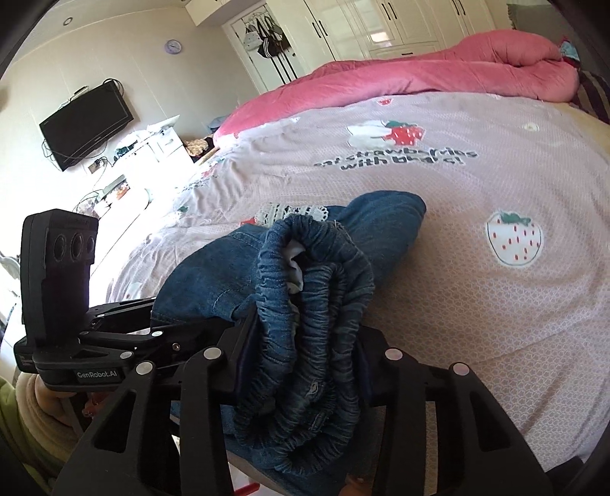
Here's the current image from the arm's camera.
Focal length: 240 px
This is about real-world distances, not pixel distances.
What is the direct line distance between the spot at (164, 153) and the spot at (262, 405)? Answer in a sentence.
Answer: The direct distance between the spot at (164, 153) and the spot at (262, 405) works out to 1.90 metres.
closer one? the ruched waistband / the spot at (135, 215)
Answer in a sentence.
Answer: Between the ruched waistband and the spot at (135, 215), the one more in the foreground is the ruched waistband.
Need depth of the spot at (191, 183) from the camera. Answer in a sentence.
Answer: The z-distance from the camera to the spot at (191, 183) is 0.68 metres.
